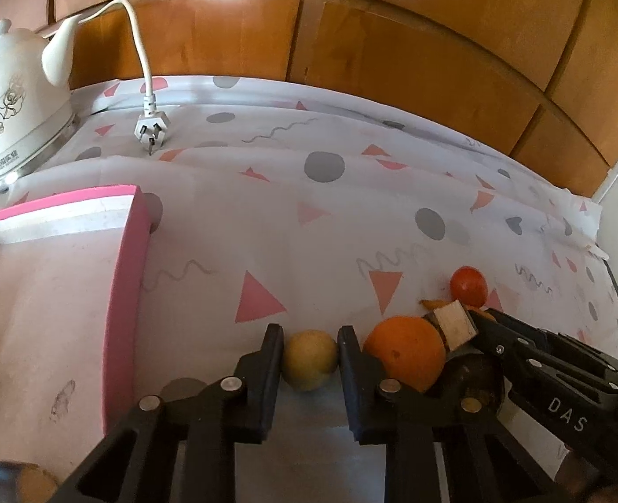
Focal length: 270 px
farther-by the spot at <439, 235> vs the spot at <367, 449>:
0.109 meters
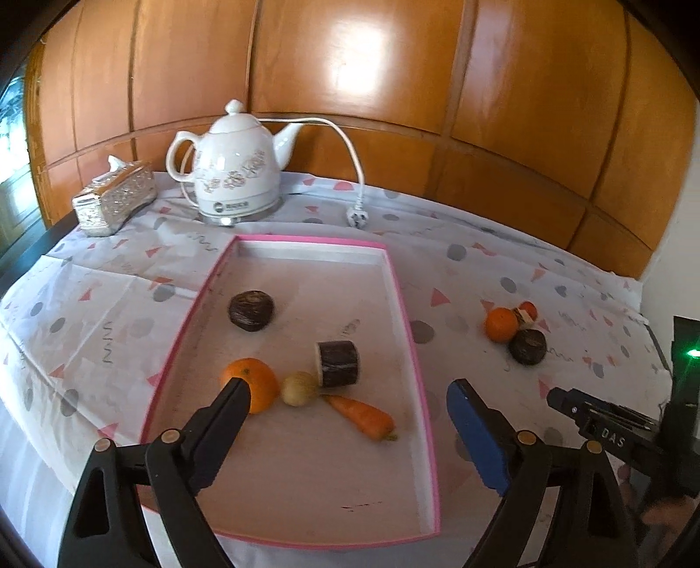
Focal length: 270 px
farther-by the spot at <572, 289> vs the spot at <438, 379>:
0.150 meters
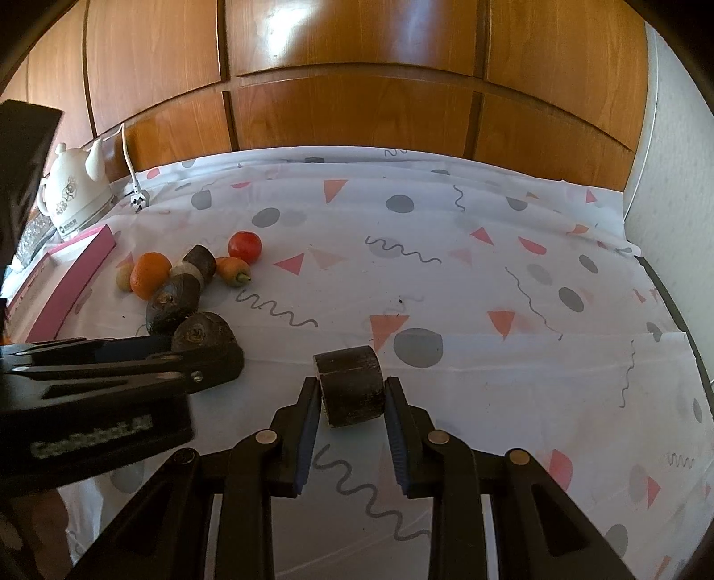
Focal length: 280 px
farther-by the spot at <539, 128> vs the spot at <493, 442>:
0.174 meters
